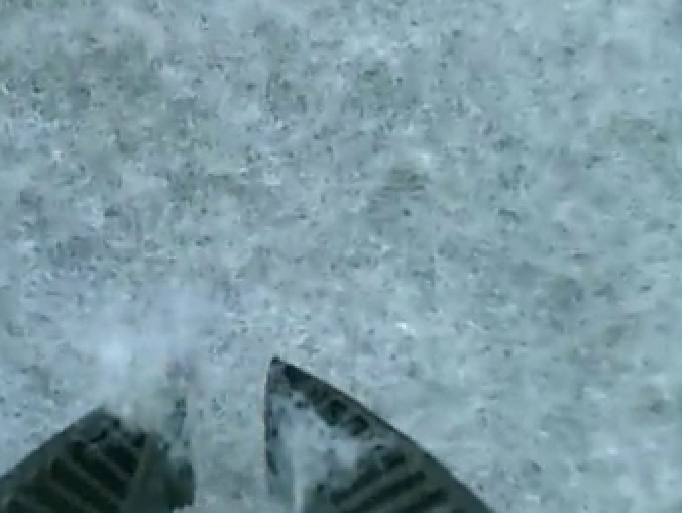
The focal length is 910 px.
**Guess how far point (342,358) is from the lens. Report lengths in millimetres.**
135 mm

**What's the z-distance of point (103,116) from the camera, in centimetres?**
13.5 cm

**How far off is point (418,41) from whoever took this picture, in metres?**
0.140 m

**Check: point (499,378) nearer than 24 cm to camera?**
yes

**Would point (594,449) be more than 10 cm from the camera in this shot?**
yes

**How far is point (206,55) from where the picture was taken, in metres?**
0.137 m

